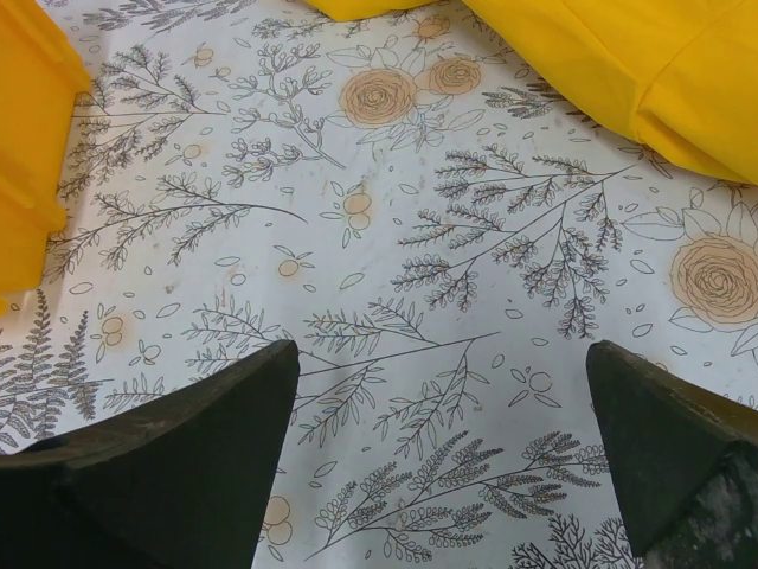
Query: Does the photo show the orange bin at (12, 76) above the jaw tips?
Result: yes
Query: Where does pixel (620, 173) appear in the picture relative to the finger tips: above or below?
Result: above
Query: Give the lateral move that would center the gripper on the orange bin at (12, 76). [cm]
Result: 18.8 centimetres left
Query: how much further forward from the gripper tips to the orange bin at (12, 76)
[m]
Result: ~0.132 metres
